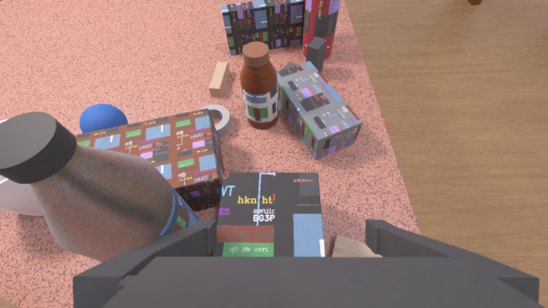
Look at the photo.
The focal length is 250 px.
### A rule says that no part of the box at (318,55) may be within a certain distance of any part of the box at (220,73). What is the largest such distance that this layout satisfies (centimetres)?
13 cm

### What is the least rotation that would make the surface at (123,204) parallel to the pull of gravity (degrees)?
26°

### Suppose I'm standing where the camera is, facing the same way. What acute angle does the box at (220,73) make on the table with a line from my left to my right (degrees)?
84°

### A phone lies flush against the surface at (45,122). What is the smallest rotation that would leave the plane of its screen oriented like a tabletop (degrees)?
0°

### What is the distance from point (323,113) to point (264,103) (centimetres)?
8 cm

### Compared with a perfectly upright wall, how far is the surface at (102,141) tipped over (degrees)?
90°

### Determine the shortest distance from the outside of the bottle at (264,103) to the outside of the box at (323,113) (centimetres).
1 cm

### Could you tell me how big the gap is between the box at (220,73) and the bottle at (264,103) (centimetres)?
6 cm

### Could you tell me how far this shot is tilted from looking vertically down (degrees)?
33°

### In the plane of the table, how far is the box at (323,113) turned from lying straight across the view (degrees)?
66°

